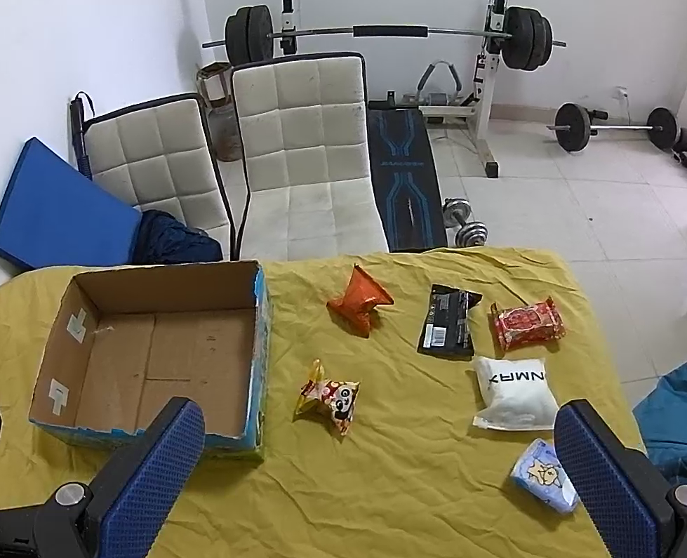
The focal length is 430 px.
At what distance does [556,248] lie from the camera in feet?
5.472

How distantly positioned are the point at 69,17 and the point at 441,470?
1.336 metres

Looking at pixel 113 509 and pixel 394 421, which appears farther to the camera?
pixel 394 421

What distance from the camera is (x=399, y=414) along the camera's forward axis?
1.789ft

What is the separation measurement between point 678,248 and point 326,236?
1.730 m

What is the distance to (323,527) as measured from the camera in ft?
1.484

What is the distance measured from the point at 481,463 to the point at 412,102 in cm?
202.1

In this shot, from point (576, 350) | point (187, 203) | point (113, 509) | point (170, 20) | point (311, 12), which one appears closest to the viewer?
point (113, 509)

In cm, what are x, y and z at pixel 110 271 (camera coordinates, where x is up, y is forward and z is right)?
(1.0, 58.5, -35.0)

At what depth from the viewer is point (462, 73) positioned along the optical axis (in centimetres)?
204.1

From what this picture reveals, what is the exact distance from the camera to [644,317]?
4.651ft

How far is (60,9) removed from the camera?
796 mm

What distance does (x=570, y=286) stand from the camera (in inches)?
25.89

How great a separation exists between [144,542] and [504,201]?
2.003 metres

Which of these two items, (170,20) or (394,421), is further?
(170,20)

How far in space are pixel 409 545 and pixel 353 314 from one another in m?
0.328

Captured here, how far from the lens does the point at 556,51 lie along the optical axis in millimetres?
1935

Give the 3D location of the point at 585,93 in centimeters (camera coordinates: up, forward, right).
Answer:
(111.8, 212.3, 142.6)

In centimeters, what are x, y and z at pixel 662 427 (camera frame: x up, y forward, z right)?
(-31.6, 68.6, 66.0)

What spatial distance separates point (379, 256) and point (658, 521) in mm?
673

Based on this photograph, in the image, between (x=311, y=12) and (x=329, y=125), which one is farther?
(x=311, y=12)

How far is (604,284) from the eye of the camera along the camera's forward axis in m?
1.533

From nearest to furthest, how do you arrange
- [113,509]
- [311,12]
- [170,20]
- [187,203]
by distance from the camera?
[113,509] < [187,203] < [170,20] < [311,12]
